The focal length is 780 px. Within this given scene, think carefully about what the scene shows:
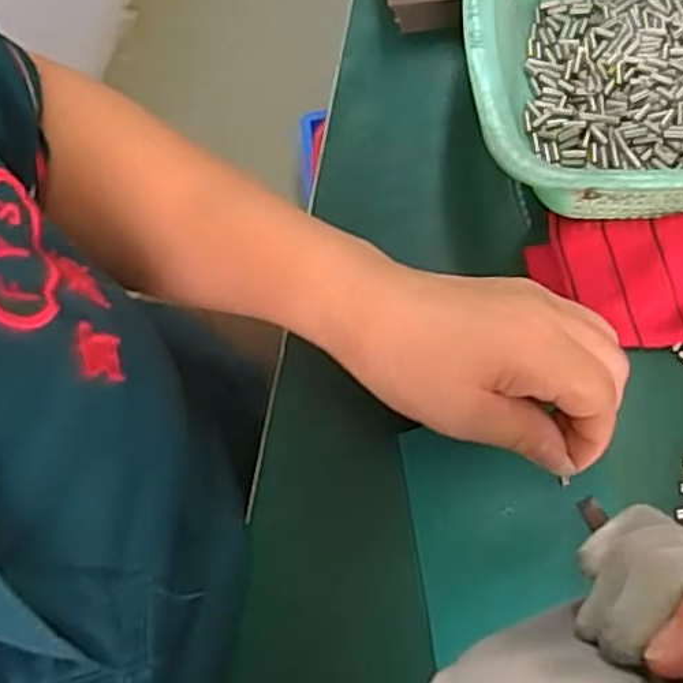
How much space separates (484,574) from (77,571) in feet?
0.599

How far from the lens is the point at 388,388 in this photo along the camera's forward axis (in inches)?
12.79

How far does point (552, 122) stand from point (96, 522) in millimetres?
304

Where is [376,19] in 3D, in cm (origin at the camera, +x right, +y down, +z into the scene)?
(2.3, -20.6, 48.3)

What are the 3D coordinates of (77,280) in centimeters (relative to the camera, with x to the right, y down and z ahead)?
(-7.8, -2.1, 26.4)

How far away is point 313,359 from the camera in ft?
1.294

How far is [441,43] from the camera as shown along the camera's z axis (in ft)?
1.543

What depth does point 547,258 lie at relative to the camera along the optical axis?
400mm

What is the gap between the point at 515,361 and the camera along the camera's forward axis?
0.994 feet

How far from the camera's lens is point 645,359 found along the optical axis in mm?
373

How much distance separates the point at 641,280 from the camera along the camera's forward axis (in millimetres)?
375

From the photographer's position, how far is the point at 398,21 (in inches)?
18.60

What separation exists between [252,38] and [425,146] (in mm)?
1282

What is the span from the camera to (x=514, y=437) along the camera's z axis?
33.1 centimetres

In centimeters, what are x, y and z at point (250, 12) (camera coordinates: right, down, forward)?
(-17.5, -66.8, 158.8)
